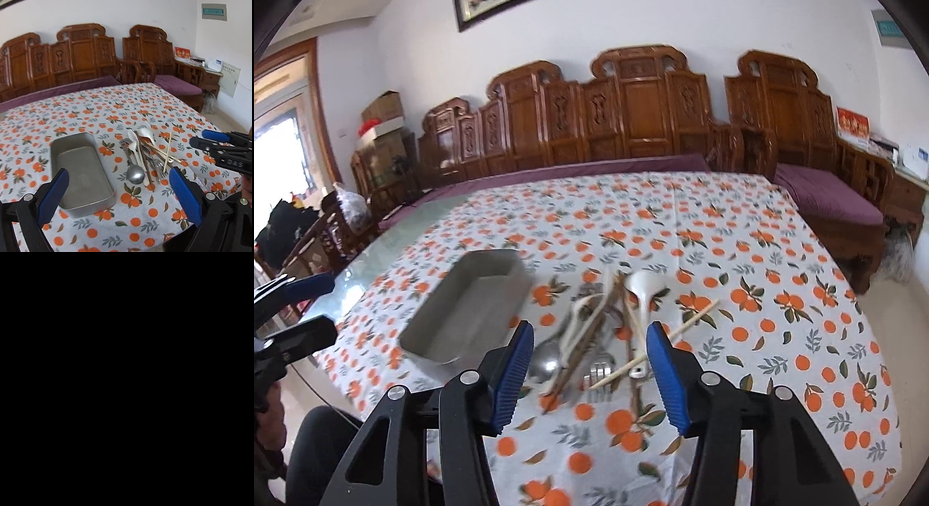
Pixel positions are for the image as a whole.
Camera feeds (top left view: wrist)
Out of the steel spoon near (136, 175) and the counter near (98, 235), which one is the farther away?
steel spoon
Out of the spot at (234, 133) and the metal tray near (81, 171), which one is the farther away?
metal tray near (81, 171)
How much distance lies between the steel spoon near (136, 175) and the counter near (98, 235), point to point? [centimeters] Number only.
16.7
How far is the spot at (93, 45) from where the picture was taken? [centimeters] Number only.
122.1
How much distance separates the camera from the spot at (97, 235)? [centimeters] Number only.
19.2
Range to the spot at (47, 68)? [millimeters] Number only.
1122
